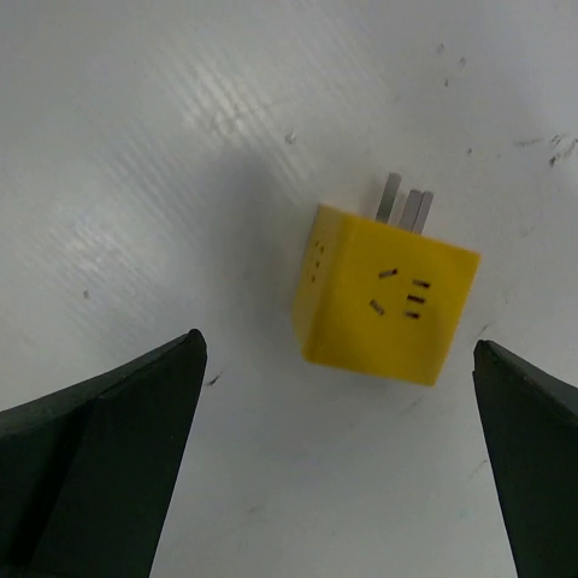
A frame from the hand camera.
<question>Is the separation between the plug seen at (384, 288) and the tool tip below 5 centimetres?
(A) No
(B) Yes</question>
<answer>B</answer>
